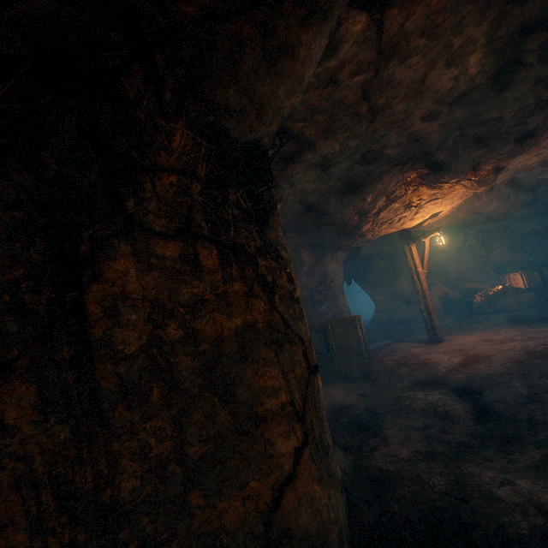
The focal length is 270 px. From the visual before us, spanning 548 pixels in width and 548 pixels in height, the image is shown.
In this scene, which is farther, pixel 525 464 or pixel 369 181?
pixel 369 181

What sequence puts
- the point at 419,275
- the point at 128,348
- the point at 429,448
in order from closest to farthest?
the point at 128,348 < the point at 429,448 < the point at 419,275

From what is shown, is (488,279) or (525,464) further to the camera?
(488,279)

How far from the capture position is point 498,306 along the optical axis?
49.6ft

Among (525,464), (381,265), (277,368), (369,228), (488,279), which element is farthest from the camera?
(488,279)

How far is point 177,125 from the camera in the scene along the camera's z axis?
2457 mm

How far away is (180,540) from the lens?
2.21 metres

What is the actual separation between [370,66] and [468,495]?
5.20 metres

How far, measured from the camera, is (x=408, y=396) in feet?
19.4

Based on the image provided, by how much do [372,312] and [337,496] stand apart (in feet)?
81.7

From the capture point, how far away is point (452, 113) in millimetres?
4934

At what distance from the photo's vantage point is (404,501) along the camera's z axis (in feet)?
10.1

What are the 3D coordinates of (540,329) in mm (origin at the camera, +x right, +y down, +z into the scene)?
(9050, 1874, 9297)

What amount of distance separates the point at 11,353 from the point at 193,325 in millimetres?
1330

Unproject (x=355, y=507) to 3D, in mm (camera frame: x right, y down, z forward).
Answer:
(941, 2684, 3152)

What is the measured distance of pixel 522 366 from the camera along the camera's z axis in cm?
617

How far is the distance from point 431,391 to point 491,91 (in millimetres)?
5713

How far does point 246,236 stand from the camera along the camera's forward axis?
10.1 ft

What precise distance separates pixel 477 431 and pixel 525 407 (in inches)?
45.6

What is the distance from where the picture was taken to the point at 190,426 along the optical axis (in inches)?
94.8

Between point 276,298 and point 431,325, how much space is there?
10.1 meters

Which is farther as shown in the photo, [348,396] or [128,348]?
[348,396]

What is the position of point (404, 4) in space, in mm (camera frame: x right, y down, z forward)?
(1366, -2818, 2867)
